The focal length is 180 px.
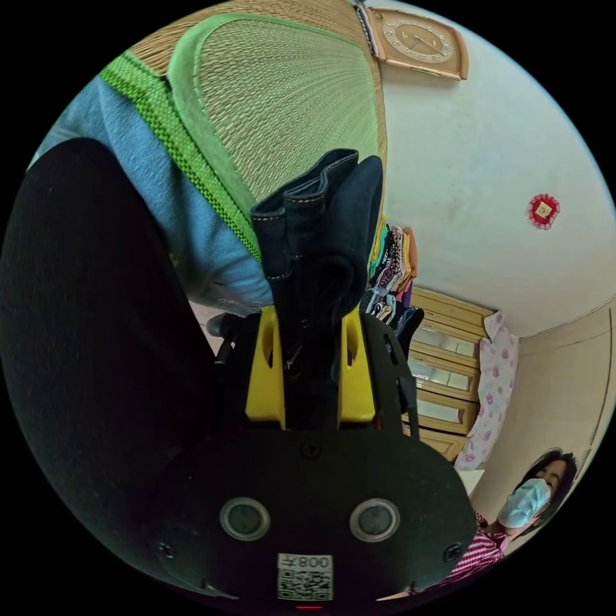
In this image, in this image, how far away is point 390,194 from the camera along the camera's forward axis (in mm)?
872

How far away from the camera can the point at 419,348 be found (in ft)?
5.062

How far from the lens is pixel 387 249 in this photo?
3.318ft

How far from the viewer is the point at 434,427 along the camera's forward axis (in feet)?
4.145

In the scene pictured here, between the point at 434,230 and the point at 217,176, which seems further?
the point at 434,230

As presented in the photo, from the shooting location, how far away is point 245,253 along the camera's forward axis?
140mm

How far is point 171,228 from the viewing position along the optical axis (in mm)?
82

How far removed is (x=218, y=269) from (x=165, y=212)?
3.03 inches

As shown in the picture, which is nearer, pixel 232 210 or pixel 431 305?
pixel 232 210

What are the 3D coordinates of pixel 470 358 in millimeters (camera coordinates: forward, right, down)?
(1348, 1580, 436)

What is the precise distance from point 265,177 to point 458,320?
200.1 cm

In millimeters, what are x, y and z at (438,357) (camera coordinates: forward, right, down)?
(1466, 1234, 419)

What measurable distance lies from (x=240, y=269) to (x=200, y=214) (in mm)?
71

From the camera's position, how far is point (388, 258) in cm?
101.0

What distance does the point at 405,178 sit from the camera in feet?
2.402

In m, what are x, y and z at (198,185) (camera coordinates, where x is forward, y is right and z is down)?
(0.068, -0.058, -0.067)

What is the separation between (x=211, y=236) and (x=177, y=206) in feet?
0.117

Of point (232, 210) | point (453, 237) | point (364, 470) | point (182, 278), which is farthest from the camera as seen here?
point (453, 237)

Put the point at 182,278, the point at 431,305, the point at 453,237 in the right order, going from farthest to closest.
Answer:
the point at 431,305 > the point at 453,237 > the point at 182,278

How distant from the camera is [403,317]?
90.2cm

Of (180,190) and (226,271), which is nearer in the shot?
(180,190)

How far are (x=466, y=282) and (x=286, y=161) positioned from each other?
1.759 m
